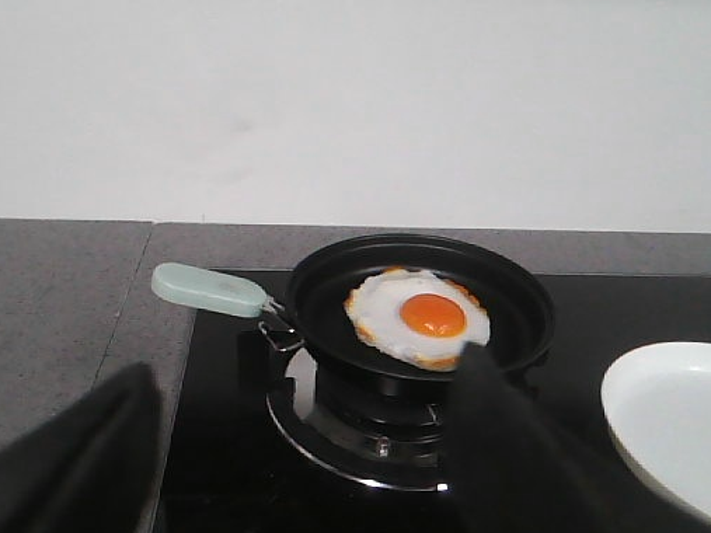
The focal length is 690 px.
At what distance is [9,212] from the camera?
674 millimetres

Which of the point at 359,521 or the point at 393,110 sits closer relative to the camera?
the point at 359,521

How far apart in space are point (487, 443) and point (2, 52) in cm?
63.1

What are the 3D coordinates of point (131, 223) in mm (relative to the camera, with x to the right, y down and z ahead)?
(-227, -43, 686)

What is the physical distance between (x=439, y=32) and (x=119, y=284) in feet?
1.179

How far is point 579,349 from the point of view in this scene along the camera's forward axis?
1.790ft

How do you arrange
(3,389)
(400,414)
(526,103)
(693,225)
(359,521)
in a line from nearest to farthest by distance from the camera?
(359,521)
(400,414)
(3,389)
(526,103)
(693,225)

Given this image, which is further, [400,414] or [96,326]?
[96,326]

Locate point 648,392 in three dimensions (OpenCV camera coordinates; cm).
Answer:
(20.0, 8.6, 48.6)

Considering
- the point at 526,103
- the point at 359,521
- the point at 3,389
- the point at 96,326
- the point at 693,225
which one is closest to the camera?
the point at 359,521

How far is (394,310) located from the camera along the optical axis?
43.7 centimetres

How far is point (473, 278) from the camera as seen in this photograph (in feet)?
1.596

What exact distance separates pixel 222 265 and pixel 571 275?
0.323 metres

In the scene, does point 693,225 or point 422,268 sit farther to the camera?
point 693,225

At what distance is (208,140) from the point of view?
65.4cm

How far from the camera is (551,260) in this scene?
68.1cm

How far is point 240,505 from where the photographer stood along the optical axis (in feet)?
1.266

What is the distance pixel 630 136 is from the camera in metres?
0.692

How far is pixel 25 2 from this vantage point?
0.576 m

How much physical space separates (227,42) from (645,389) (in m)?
0.439

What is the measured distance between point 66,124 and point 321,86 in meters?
0.242

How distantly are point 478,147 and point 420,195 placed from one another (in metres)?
0.074

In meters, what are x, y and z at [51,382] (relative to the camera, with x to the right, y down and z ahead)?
(-0.211, 0.080, 0.470)
